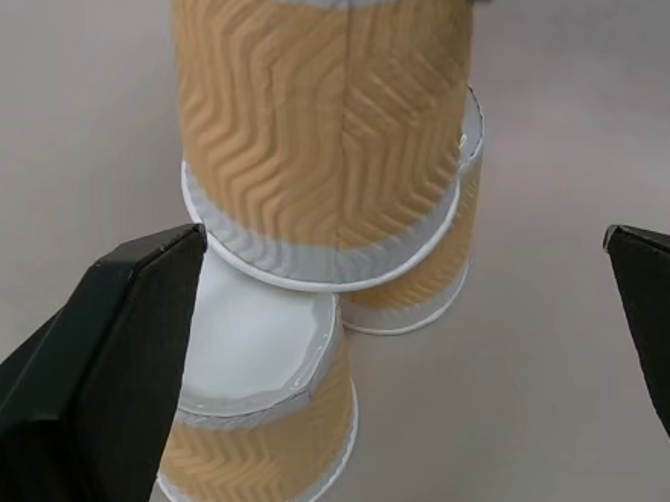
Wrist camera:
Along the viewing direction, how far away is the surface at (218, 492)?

about 6.7 inches

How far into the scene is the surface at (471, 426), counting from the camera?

about 8.3 inches

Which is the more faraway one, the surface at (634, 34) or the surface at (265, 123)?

the surface at (634, 34)

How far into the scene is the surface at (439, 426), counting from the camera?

about 8.3 inches

